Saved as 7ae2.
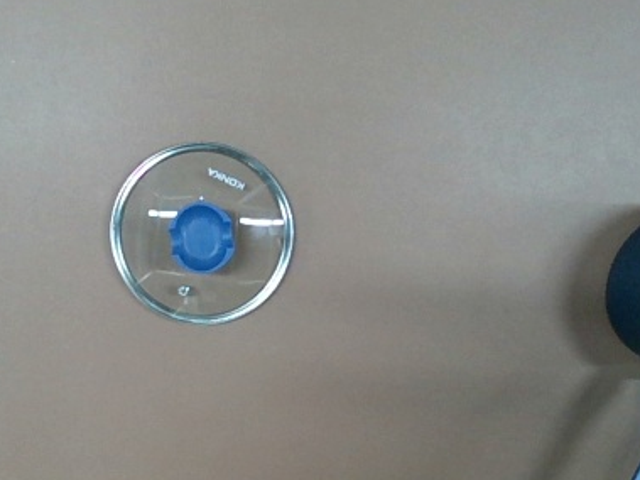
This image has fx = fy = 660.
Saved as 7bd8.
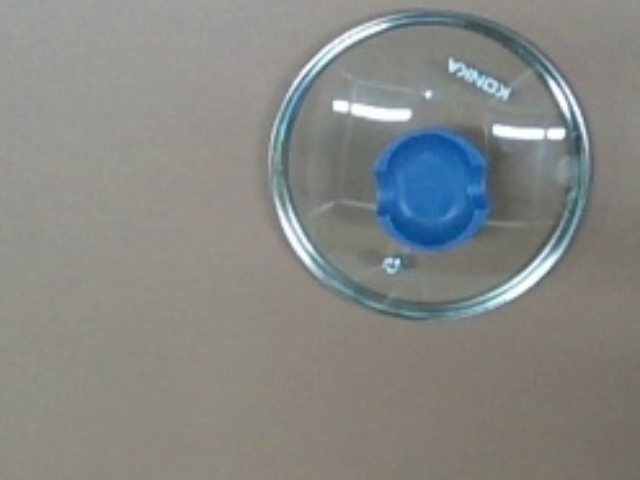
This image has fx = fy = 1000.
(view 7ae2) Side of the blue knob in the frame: left.
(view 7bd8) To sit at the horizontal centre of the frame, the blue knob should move left.
